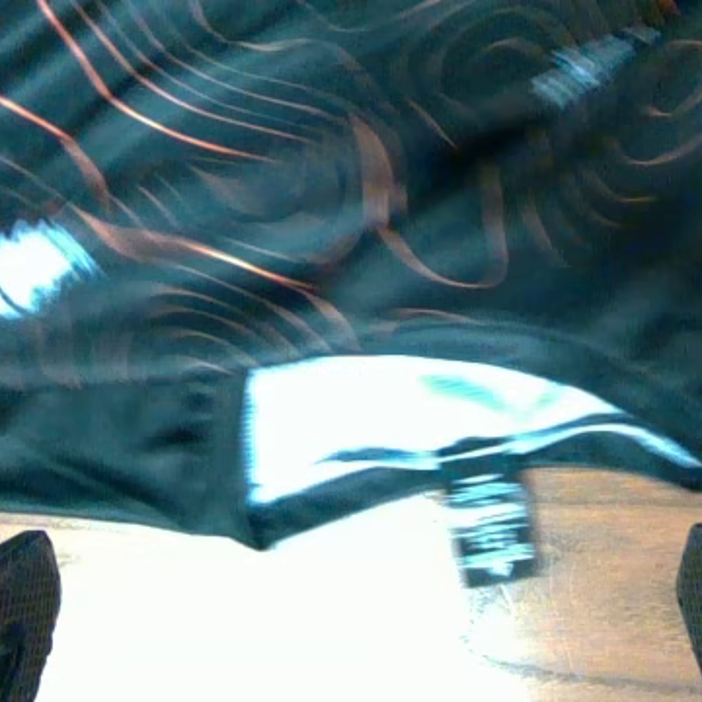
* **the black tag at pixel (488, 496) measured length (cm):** 4.8
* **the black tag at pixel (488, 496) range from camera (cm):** 24.3
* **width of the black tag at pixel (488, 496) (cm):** 3.0
